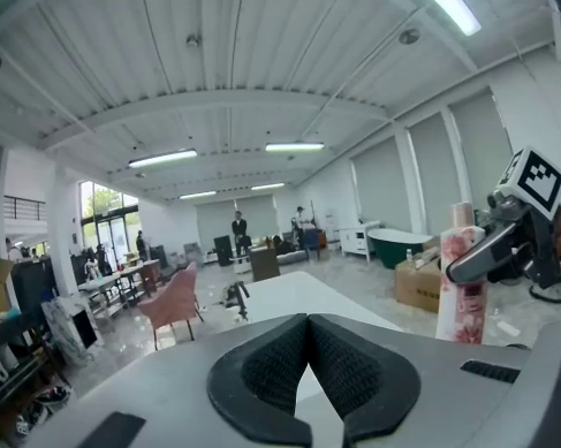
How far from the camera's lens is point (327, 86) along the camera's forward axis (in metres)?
2.106

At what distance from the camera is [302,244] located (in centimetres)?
499.1

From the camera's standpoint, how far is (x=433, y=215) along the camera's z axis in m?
2.481

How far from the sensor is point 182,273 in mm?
1835

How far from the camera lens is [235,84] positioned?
189.5cm

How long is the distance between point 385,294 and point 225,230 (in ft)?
16.520

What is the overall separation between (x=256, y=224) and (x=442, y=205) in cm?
480.1

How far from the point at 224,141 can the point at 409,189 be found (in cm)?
377.8

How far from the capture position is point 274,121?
289.3 centimetres

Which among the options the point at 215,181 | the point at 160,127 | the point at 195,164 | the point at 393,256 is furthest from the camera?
the point at 215,181

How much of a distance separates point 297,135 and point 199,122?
1.964 m

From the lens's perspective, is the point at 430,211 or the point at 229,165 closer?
the point at 430,211

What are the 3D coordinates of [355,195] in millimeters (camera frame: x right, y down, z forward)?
(1973, -782, 4323)

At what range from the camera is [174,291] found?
1771 mm

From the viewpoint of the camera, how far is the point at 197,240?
221.04 inches

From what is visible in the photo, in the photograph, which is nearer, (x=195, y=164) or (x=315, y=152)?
(x=195, y=164)

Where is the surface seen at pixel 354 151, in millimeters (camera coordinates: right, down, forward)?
(1854, -1892, 4042)

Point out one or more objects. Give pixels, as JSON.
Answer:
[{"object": "bottle", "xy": [463, 311]}]
